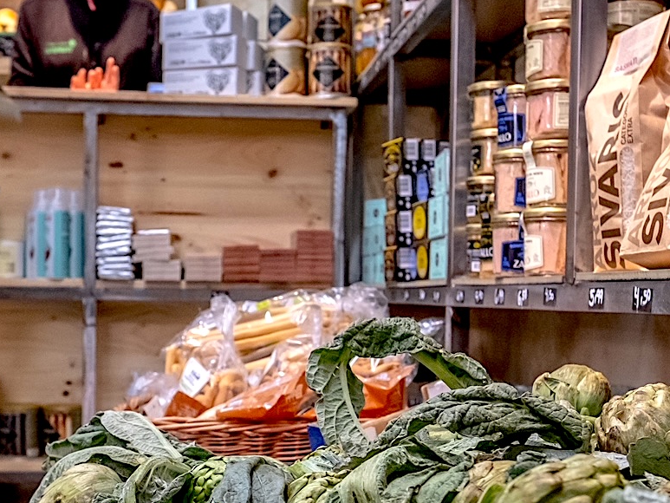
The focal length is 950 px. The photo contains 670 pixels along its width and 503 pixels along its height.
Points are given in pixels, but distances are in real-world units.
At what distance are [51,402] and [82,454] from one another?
10.2ft

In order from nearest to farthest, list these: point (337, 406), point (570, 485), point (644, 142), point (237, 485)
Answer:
point (570, 485), point (237, 485), point (337, 406), point (644, 142)

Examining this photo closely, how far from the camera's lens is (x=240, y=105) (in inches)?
141

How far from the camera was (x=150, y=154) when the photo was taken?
3.79m

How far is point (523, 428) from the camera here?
2.20 ft

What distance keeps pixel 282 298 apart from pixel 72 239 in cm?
151

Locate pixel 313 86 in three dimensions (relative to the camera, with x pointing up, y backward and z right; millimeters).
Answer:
(632, -3707, -87)

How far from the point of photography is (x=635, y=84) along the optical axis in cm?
127

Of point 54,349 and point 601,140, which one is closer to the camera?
point 601,140

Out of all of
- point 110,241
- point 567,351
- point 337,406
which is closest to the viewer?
point 337,406

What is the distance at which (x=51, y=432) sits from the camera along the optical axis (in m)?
3.72

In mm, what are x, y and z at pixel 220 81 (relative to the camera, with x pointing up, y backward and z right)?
(641, -3647, -439)

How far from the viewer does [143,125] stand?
379cm

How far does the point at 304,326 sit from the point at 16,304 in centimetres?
210

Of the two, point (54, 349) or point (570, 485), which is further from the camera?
point (54, 349)

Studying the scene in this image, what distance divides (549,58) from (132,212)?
236 centimetres

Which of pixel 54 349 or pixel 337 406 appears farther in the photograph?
pixel 54 349

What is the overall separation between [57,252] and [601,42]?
2.51 meters

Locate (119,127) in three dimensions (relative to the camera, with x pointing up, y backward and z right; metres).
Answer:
(0.49, -3.76, -0.86)

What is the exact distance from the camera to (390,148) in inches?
108

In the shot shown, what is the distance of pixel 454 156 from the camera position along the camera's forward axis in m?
2.19

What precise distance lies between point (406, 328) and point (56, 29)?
3.48m

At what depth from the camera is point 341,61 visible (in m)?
3.68
